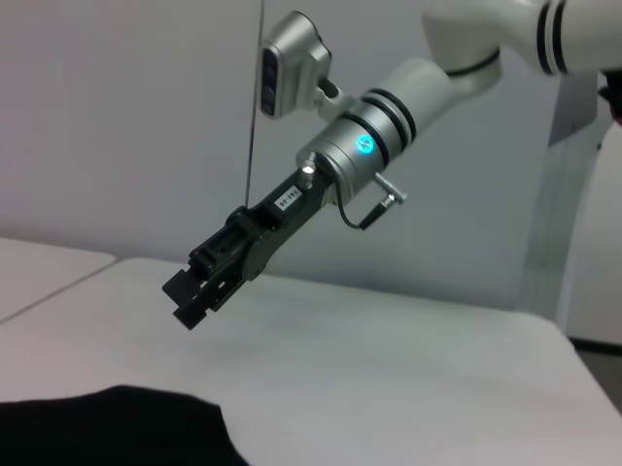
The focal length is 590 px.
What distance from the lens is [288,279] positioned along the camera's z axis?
792 mm

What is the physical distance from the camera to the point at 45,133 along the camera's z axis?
2.666 ft

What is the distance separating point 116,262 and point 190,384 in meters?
0.393

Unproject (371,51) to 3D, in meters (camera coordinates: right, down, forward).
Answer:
(0.083, -0.228, 0.735)

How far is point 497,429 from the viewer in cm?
46.3

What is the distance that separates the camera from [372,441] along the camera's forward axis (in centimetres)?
43.1

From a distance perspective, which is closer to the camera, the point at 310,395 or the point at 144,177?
the point at 310,395

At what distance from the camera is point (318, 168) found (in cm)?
46.7

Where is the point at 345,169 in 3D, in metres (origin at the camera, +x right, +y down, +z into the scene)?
(0.032, -0.052, 0.459)

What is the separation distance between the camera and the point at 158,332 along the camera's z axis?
0.580 metres

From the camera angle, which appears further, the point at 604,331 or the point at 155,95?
the point at 604,331

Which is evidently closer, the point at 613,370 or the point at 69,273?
the point at 69,273

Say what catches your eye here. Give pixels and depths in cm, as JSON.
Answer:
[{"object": "grey wall", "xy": [118, 116], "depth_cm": 79.5}, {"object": "shirt", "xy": [118, 427], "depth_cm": 39.8}]

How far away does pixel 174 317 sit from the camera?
0.619m

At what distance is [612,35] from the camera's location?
40.6 cm

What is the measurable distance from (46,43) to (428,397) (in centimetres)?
65.7

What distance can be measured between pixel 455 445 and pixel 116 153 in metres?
0.583

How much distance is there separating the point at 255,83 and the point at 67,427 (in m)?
0.499
